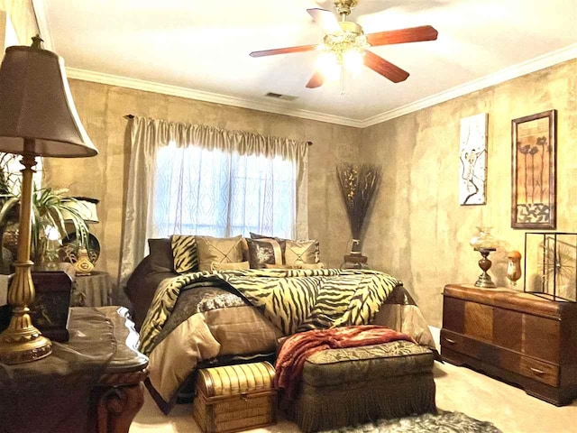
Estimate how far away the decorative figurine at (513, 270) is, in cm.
344.8
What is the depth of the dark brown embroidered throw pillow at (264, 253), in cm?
404.7
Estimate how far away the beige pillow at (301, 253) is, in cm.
421.1
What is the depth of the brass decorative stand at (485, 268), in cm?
359.3
